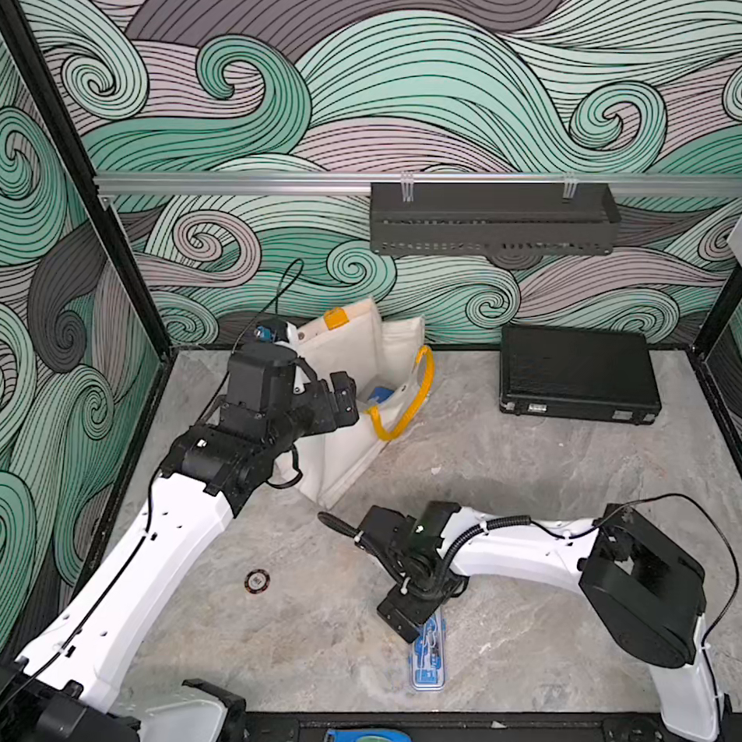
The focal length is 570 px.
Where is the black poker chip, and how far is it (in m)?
(258, 581), 0.900 m
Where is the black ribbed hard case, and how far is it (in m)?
(542, 360), 1.131 m
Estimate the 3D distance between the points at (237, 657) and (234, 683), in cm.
3.5
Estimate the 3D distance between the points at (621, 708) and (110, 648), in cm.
68.2
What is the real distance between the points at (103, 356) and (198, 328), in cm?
24.3
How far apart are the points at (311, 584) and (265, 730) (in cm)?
20.7
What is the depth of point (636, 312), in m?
1.23
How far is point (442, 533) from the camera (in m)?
0.63
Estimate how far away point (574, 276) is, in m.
1.15
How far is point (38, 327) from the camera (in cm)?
86.5
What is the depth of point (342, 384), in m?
0.69
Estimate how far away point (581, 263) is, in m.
1.12
